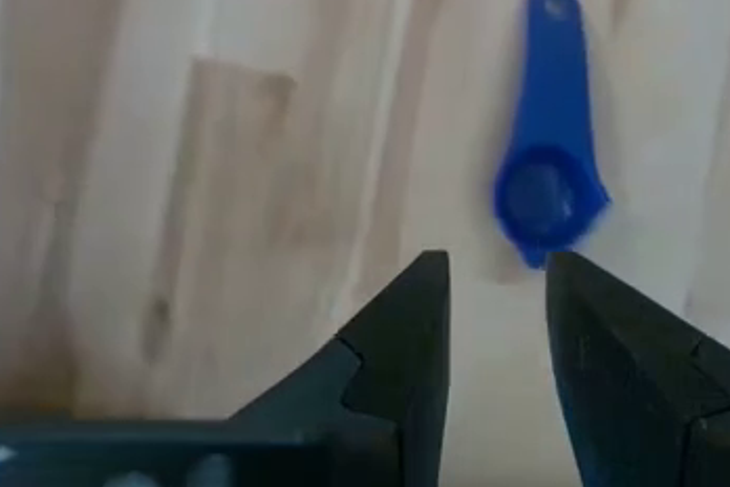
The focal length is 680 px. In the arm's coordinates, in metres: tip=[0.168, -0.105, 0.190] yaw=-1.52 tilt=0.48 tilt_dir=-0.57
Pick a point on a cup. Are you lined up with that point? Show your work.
Cup: pixel (548, 181)
Spot straight below the gripper: (333, 225)
Error right in the picture ≈ 0.100 m
Error up in the picture ≈ 0.020 m
Picture right, in the arm's axes = (cos(yaw), sin(yaw)) = (cos(-1.52), sin(-1.52)) = (0.051, -0.999)
Picture up, in the arm's axes = (-sin(yaw), cos(yaw)) = (0.999, 0.051)
Move = error right × picture right + error up × picture up = 0.100 × (0.051, -0.999) + 0.020 × (0.999, 0.051) = (0.025, -0.099) m
Target = tip + move = (0.168, -0.105) + (0.025, -0.099) = (0.193, -0.204) m
Length of the move = √(0.025² + (-0.099)²) = 0.102 m
Lined up (within 0.02 m)? 0.102 ≥ 0.02, so no
